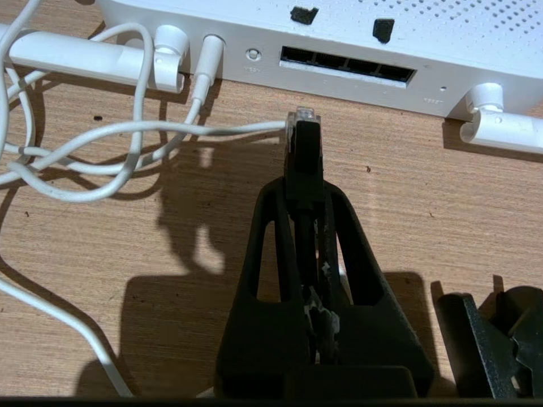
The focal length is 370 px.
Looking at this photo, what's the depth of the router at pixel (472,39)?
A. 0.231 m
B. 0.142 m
B. 0.142 m
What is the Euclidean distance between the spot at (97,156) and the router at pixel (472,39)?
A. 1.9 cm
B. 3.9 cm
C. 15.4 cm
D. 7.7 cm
C. 15.4 cm
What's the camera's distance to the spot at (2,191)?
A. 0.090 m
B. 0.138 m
B. 0.138 m
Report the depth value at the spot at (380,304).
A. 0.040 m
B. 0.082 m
B. 0.082 m
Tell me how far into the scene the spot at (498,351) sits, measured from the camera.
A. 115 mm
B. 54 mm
A. 115 mm
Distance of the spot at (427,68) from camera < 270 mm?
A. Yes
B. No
A. Yes
